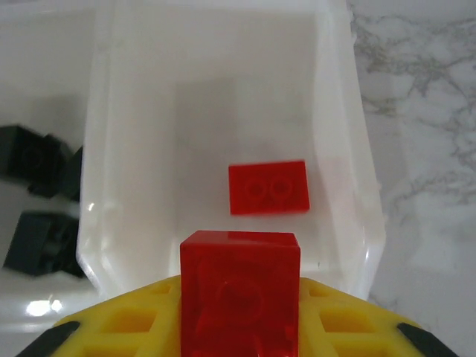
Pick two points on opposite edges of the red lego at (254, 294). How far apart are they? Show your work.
Actual size ≈ 2.9 cm
Endpoints: (182, 294), (298, 294)
Apparent size = 298 − 182 = 116 px
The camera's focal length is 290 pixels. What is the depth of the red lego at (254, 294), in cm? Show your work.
Distance from the camera = focal length × actual size ÷ apparent size = 290 × 2.9 ÷ 116 = 7.2 cm
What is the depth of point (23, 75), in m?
0.202
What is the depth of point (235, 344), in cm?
7.3
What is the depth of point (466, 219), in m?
0.188
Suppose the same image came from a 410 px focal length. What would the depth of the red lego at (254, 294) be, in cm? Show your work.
Distance from the camera = focal length × actual size ÷ apparent size = 410 × 2.9 ÷ 116 = 10.2 cm
